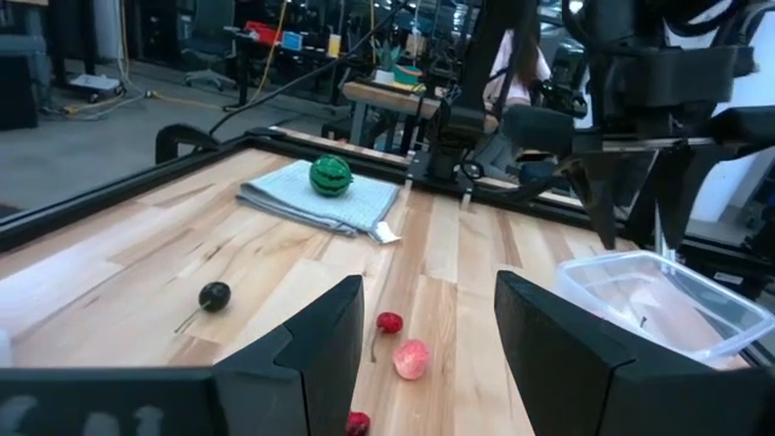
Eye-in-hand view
How far off is the dark cherry @ (214, 297) from the red cherry @ (388, 323)?
A) 22 cm B) 15 cm C) 10 cm
Answer: B
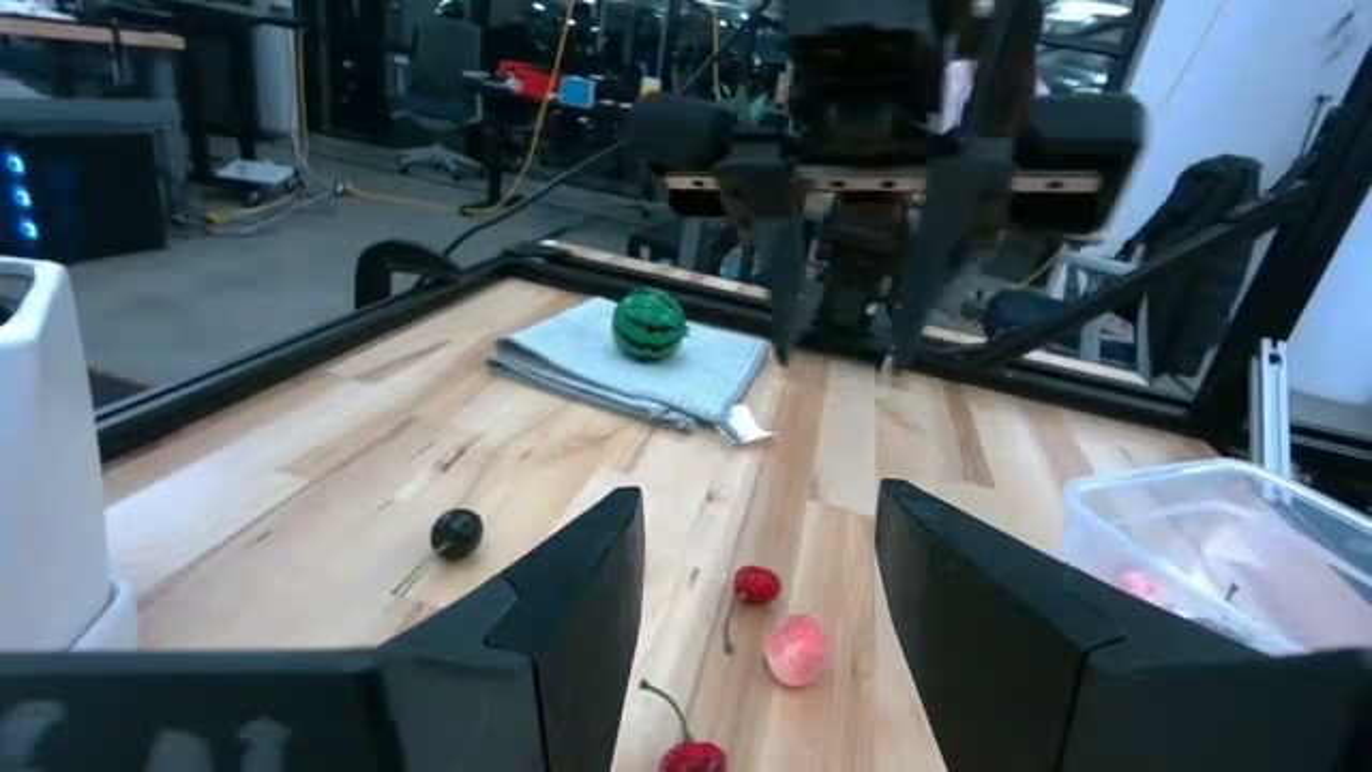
How far off is the small red cherry @ (755, 584) from the green striped ball @ (648, 322)?
A) 11 cm B) 7 cm C) 28 cm D) 17 cm
Answer: C
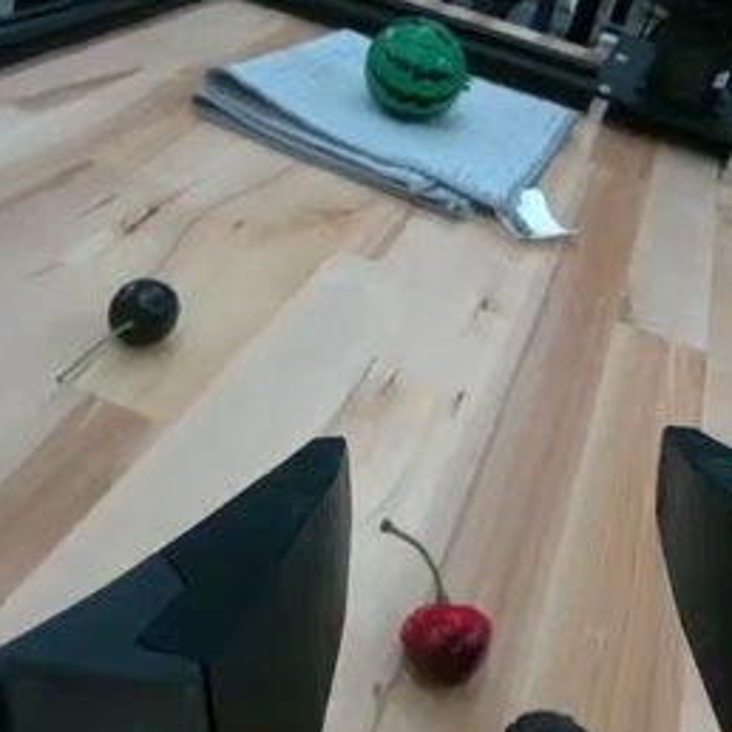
How far off is the red cherry @ (449, 639) from the green striped ball @ (418, 69)?
A) 159 cm B) 37 cm C) 77 cm
Answer: B
